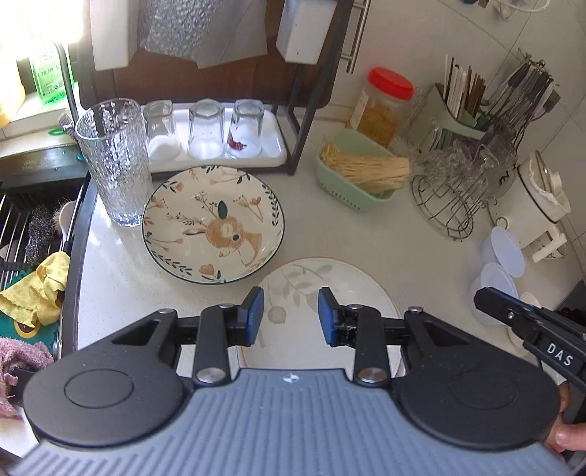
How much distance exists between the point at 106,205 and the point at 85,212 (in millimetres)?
71

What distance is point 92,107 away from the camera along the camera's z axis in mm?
226

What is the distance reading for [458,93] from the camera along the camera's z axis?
16.09 inches

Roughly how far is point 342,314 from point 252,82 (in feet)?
1.257

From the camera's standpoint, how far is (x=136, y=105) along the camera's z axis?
0.239 meters

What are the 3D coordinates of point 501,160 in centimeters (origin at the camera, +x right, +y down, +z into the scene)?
(47.4, -15.6, 47.6)

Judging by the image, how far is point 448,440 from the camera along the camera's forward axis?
34 mm

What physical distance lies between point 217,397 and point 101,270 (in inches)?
12.69

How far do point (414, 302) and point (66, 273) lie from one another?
490 millimetres

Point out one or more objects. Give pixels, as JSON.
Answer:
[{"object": "tall textured glass tumbler", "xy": [114, 161]}]

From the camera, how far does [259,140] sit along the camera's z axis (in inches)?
16.68

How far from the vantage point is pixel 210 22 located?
0.718 feet

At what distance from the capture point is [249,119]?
38.9cm

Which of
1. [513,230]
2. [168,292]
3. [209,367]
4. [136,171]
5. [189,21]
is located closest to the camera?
[209,367]

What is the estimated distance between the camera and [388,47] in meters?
0.413

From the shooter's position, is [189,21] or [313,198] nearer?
[189,21]

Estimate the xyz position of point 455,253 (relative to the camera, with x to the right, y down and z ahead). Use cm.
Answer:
(30.0, 4.4, 44.1)

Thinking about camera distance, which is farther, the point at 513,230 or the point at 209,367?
the point at 513,230
